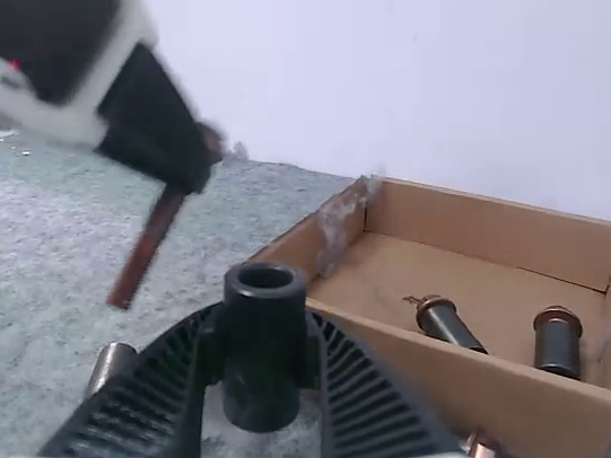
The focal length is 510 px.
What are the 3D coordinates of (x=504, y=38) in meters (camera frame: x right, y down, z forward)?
(0.149, -0.143, 0.389)

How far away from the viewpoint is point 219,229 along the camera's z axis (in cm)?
40.0

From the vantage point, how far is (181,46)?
0.523 m

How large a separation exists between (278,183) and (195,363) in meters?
0.389

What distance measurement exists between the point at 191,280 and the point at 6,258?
0.145m

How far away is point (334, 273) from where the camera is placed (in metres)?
0.337

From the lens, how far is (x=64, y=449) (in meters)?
0.077

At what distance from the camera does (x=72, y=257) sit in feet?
1.189

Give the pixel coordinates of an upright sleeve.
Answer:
(260, 367)

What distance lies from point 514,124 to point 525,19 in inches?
3.10

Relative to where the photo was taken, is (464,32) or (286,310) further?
(464,32)

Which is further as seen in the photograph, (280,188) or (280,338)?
(280,188)

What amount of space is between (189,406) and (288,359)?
2.8 cm

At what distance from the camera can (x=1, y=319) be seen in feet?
0.987

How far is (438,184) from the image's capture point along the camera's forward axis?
0.464 metres

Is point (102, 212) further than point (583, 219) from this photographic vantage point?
Yes

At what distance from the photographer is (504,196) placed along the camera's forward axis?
442 mm

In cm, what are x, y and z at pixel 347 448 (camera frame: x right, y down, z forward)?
(0.6, 3.4, 8.3)
